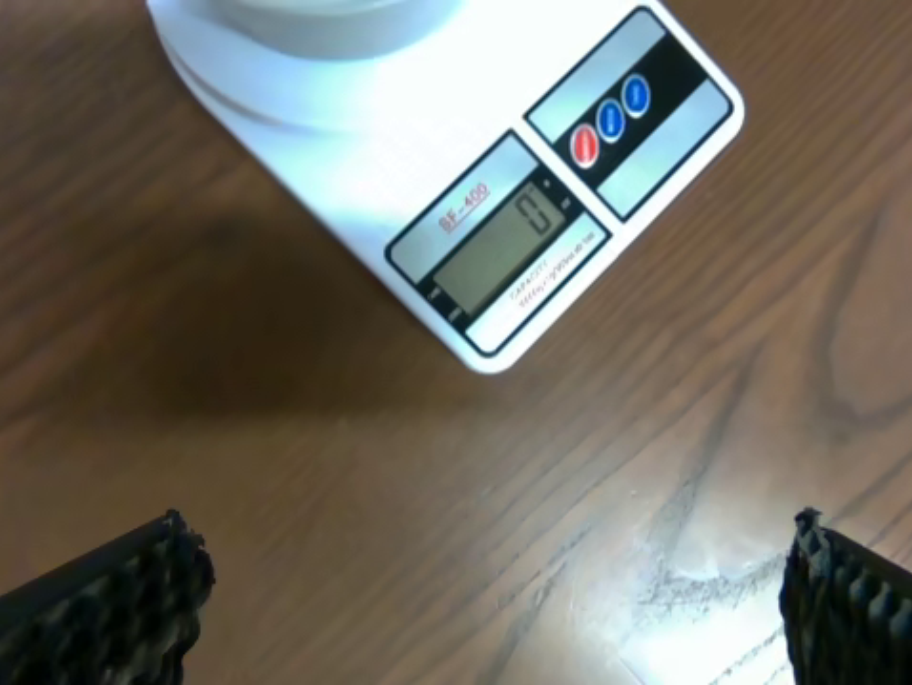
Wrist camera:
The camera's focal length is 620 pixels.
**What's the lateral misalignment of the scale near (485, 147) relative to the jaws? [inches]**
0.2 to the left

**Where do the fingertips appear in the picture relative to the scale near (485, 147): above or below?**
below

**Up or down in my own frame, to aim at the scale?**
up

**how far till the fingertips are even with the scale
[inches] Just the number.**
6.5

